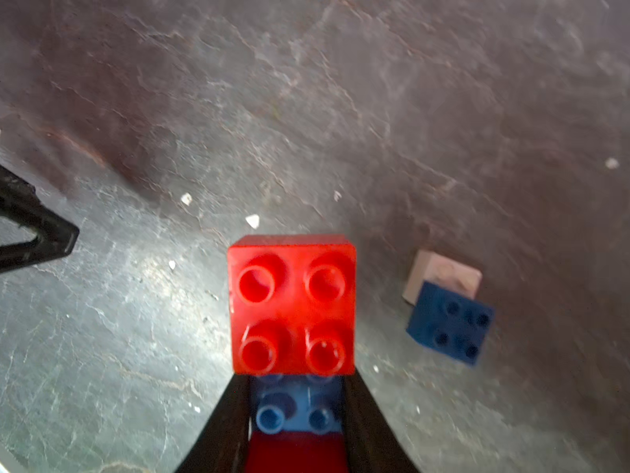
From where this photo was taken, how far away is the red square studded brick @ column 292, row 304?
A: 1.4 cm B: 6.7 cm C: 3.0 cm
B
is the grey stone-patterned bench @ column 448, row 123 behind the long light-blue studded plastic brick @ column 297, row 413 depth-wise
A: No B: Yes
B
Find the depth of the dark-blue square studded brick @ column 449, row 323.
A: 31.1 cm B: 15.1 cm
B
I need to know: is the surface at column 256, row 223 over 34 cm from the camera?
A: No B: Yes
A
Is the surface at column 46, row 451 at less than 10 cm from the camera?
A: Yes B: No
B
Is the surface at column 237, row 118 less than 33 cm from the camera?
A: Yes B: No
A
